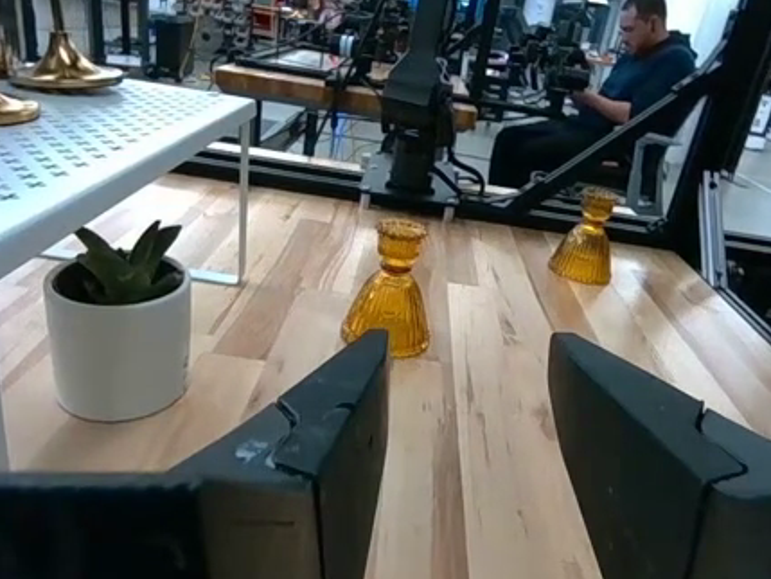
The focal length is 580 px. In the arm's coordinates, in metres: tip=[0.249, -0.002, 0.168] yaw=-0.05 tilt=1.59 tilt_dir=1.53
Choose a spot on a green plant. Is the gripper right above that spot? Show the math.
Green plant: at (117, 326)
Spot straight below the gripper: below the picture
Offset right in the picture ≈ -0.161 m
Offset up in the picture ≈ 0.185 m
Picture right, in the arm's axes = (cos(yaw), sin(yaw)) = (cos(-0.05), sin(-0.05)) = (0.999, -0.050)
Picture up, in the arm's axes = (-sin(yaw), cos(yaw)) = (0.050, 0.999)
Move = offset right * picture right + offset up * picture up = -0.161 * (0.999, -0.050) + 0.185 * (0.050, 0.999) = (-0.152, 0.193) m
Target = tip + move = (0.249, -0.002) + (-0.152, 0.193) = (0.097, 0.191) m
Length of the move = sqrt((-0.152)^2 + 0.193^2) = 0.246 m
Lined up (within 0.02 m)? 0.246 >= 0.02, so no
